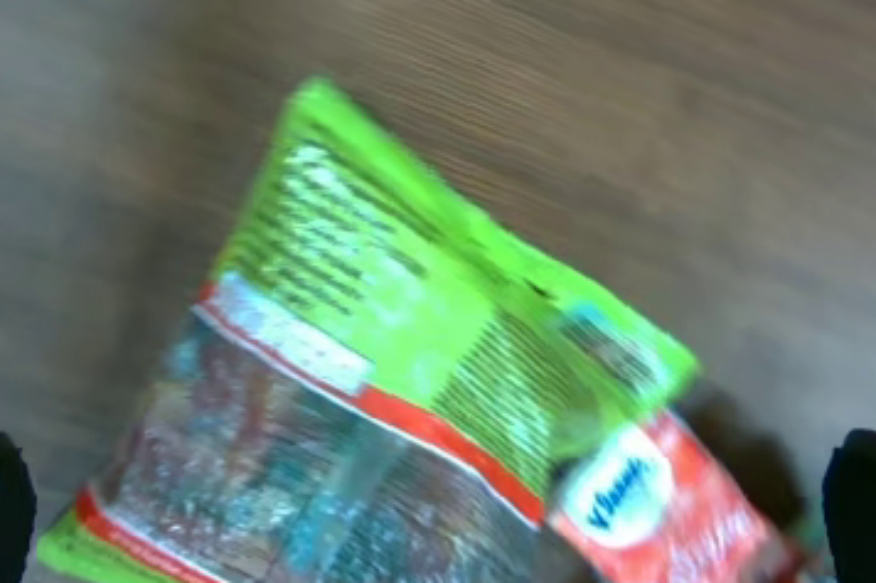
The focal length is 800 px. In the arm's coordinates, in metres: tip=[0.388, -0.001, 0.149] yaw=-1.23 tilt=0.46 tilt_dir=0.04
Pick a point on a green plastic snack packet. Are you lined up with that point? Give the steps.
Green plastic snack packet: at (407, 362)
Going straight down, the gripper lands at: (362, 309)
Gap right in the picture: about 0.012 m
Gap up in the picture: about -0.015 m
Picture right, in the arm's axes = (cos(yaw), sin(yaw)) = (cos(-1.23), sin(-1.23)) = (0.334, -0.942)
Picture up, in the arm's axes = (-sin(yaw), cos(yaw)) = (0.942, 0.334)
Move = gap right * picture right + gap up * picture up = 0.012 * (0.334, -0.942) + (-0.015) * (0.942, 0.334) = (-0.010, -0.016) m
New position = tip + move = (0.388, -0.001) + (-0.010, -0.016) = (0.378, -0.017) m
Length of the move = sqrt((-0.010)^2 + (-0.016)^2) = 0.019 m
Lined up (within 0.02 m)? 0.019 < 0.02, so yes
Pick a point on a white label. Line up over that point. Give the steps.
White label: at (623, 485)
Going straight down, the gripper lands at: (362, 309)
Gap right in the picture: about 0.081 m
Gap up in the picture: about -0.057 m
Picture right, in the arm's axes = (cos(yaw), sin(yaw)) = (cos(-1.23), sin(-1.23)) = (0.334, -0.942)
Picture up, in the arm's axes = (-sin(yaw), cos(yaw)) = (0.942, 0.334)
Move = gap right * picture right + gap up * picture up = 0.081 * (0.334, -0.942) + (-0.057) * (0.942, 0.334) = (-0.027, -0.095) m
New position = tip + move = (0.388, -0.001) + (-0.027, -0.095) = (0.361, -0.096) m
Length of the move = sqrt((-0.027)^2 + (-0.095)^2) = 0.099 m
Already lined up (within 0.02 m)? 0.099 >= 0.02, so no
